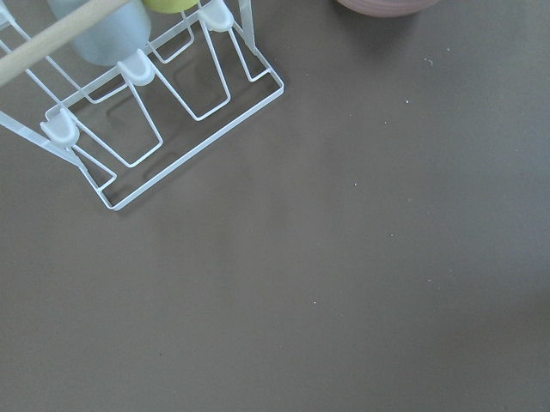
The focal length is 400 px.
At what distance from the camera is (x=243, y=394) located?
398 millimetres

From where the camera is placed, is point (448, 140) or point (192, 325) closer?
point (192, 325)

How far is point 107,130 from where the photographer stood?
437mm

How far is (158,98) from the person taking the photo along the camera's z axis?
0.44m

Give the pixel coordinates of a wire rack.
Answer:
(129, 111)

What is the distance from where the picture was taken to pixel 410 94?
17.50 inches

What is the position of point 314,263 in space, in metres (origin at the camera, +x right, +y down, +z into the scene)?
(0.041, 0.057, 0.417)

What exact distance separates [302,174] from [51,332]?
305mm

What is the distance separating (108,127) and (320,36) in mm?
258

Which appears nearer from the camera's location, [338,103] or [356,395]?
[356,395]

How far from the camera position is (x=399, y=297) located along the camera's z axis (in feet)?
1.35

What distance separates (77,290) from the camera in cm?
41.2

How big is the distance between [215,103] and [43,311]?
0.28 metres

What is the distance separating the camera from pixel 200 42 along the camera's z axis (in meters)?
0.45

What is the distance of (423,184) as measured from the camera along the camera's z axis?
0.43m

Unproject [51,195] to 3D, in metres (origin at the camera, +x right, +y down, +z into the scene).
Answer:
(-0.239, -0.014, 0.427)

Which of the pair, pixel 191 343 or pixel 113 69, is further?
pixel 113 69

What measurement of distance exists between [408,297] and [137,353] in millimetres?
281
